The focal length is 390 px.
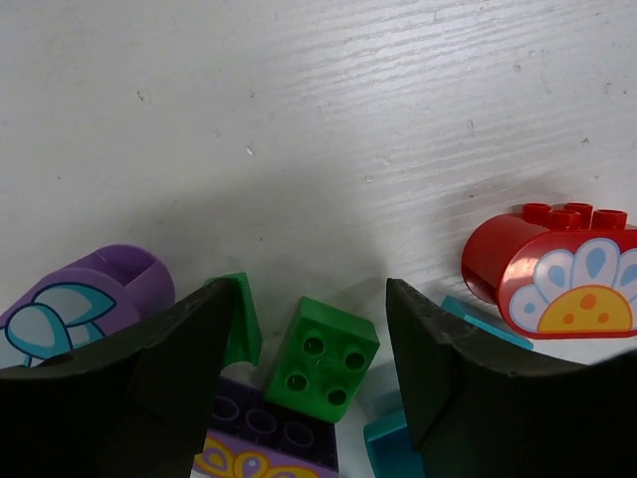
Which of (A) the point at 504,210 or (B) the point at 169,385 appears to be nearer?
(B) the point at 169,385

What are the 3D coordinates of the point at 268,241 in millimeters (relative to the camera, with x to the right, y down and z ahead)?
(-21, -1, 151)

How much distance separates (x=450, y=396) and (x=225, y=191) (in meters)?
0.10

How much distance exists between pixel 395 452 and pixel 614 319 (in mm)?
89

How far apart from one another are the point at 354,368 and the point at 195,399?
58 mm

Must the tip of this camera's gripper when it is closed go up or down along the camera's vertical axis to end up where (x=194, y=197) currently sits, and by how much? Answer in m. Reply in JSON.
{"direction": "up", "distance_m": 0.034}

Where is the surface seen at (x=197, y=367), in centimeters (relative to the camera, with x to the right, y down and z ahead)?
(-3.5, 3.5, 11.1)

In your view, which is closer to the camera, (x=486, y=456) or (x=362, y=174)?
(x=486, y=456)

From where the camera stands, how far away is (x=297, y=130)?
0.14 meters

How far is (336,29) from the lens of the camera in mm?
133

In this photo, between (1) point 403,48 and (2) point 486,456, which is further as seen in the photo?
(1) point 403,48

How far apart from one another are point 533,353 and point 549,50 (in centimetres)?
11.6

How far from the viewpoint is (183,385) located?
0.330ft

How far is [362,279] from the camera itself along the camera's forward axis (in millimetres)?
156

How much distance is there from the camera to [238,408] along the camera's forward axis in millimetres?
146

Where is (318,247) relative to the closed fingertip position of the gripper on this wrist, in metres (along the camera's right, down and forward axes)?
(0.005, -0.015, 0.002)

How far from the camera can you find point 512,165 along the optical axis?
0.15 metres

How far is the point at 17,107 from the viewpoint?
0.14 metres

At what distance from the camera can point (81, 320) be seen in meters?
0.12

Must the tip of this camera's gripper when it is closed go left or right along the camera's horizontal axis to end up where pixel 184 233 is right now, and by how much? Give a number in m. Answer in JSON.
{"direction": "left", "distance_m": 0.046}

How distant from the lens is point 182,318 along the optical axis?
103mm

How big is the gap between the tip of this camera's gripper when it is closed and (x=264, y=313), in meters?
0.02

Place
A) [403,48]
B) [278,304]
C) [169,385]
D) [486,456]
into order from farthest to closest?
[278,304] → [403,48] → [169,385] → [486,456]

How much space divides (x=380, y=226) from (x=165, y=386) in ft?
0.31

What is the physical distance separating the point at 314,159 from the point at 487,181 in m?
0.07

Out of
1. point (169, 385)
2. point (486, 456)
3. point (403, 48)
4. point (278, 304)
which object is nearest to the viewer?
point (486, 456)

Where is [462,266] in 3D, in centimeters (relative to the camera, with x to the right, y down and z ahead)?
(5.6, 0.9, 15.6)
